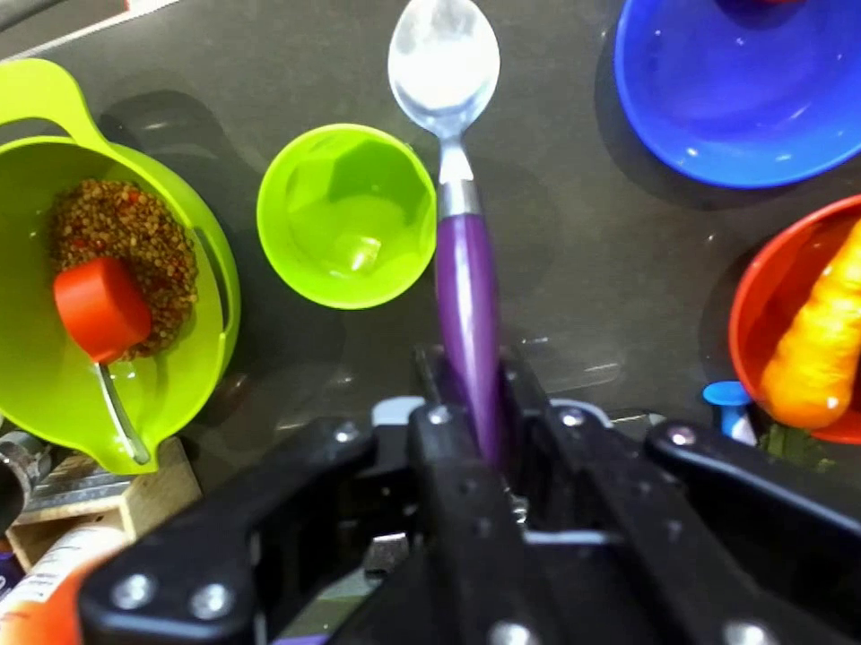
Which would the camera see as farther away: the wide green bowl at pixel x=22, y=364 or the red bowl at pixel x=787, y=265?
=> the wide green bowl
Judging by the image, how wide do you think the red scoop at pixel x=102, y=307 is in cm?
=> 5.1 cm
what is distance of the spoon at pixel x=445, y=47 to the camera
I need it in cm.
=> 19.4 cm
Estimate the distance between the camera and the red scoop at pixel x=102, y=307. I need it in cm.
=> 39.7 cm
